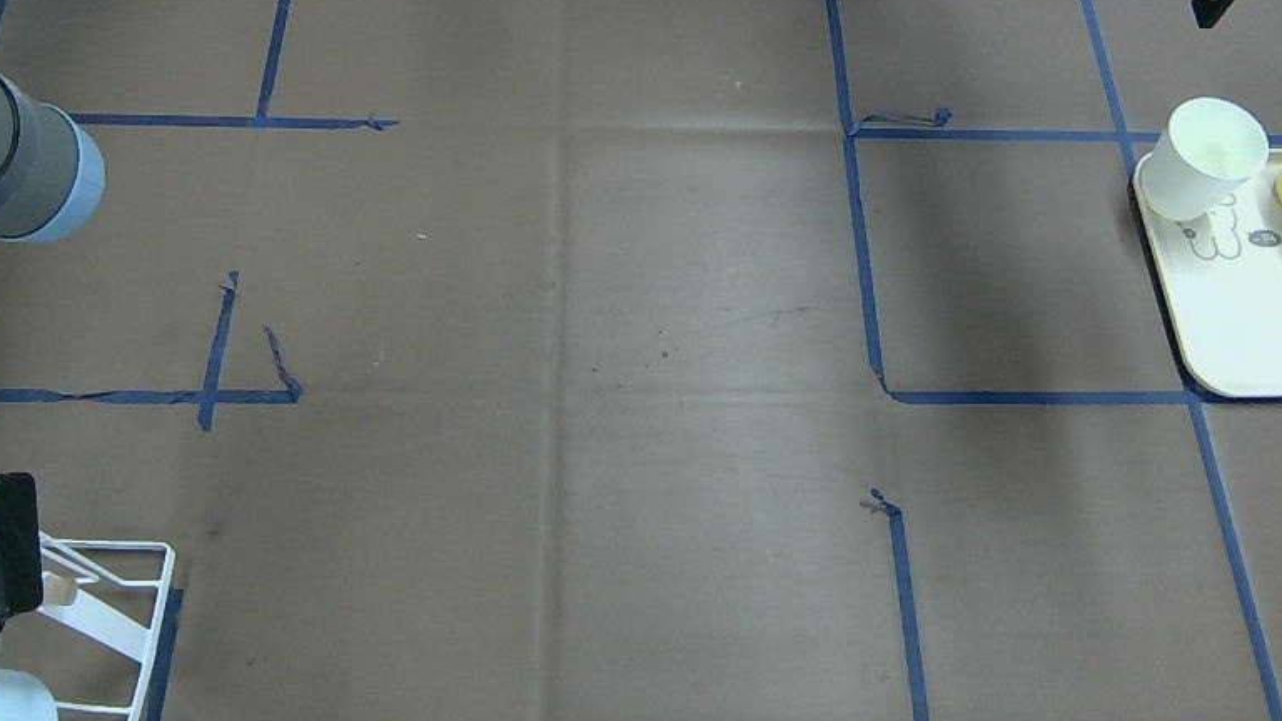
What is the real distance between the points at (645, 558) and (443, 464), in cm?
15.8
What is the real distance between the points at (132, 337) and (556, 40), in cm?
41.9
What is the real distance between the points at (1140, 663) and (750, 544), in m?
0.270
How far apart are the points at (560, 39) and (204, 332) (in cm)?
38.2
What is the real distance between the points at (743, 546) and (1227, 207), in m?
0.497
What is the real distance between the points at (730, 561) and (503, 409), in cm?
19.5
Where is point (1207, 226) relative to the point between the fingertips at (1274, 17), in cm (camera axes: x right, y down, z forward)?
8.4, 12.4, 25.9
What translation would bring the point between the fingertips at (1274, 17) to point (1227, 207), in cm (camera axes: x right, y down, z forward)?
10.5, 10.9, 26.7
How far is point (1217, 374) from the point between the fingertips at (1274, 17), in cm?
30.9
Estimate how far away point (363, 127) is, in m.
0.960
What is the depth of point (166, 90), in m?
0.977
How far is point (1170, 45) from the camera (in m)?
1.046
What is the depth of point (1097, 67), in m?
1.036
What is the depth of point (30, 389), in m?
0.836
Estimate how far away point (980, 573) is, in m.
0.805
